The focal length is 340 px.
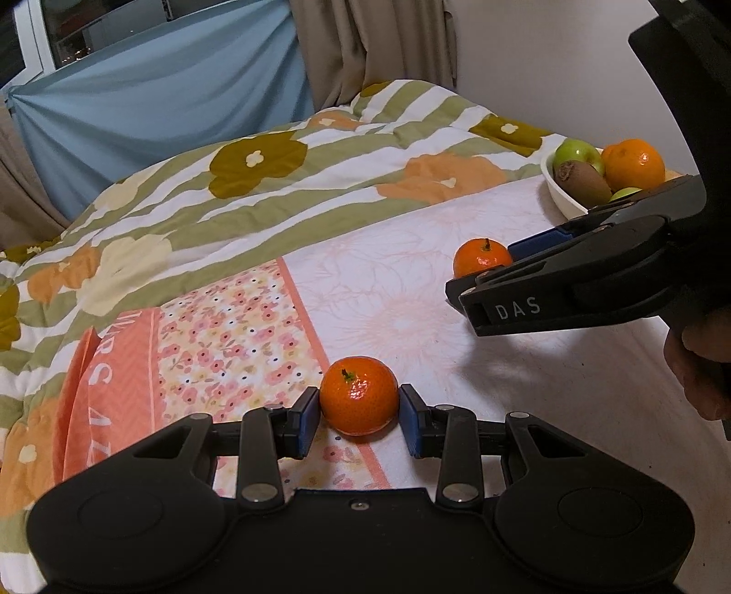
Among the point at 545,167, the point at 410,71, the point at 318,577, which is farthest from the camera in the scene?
the point at 410,71

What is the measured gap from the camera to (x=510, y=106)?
1.03m

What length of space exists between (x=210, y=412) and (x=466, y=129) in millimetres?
998

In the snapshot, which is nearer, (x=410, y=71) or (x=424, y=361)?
(x=424, y=361)

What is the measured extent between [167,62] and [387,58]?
82.4 cm

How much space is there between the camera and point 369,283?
0.741ft

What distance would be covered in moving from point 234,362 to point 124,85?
1.34 meters

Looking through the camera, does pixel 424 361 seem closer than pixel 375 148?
Yes

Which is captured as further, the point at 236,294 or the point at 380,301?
the point at 236,294

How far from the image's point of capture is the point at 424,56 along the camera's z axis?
3.634 ft

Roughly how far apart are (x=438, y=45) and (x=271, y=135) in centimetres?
89.3

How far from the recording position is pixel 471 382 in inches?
6.65

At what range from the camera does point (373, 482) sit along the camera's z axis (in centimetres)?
14.2

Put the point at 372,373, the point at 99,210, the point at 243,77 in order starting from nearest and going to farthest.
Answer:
1. the point at 372,373
2. the point at 99,210
3. the point at 243,77

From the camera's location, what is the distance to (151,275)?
57.6 centimetres

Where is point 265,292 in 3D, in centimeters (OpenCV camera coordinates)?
(-6.7, -1.8, 23.3)

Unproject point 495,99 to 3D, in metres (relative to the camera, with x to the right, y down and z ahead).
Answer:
(0.539, -0.866, 1.069)

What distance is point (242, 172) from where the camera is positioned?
2.439ft

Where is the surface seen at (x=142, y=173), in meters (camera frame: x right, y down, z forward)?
(-0.678, -0.450, 0.836)

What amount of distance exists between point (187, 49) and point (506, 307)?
1.42m

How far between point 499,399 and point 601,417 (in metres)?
0.06

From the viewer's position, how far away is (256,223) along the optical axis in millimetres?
626

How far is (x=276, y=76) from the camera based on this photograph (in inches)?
42.85
